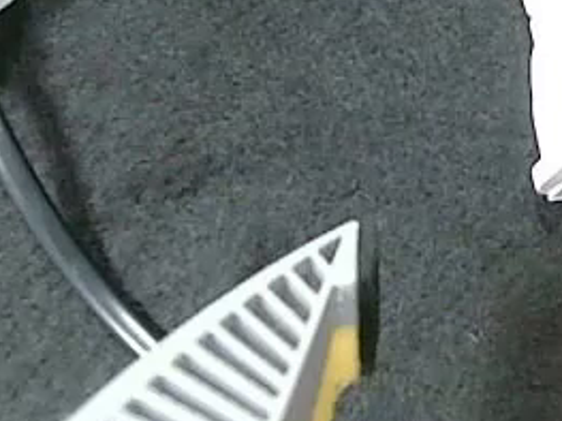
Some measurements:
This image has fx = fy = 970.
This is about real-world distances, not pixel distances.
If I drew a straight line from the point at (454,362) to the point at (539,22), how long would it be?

About 5.4 centimeters

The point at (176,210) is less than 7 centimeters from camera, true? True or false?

False

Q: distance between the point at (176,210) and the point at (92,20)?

About 4.0 centimeters

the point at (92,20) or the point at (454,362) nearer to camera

The point at (454,362)

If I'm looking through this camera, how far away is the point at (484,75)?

About 15.7 centimeters

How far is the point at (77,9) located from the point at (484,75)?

About 7.7 centimeters

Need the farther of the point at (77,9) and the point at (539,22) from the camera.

The point at (77,9)

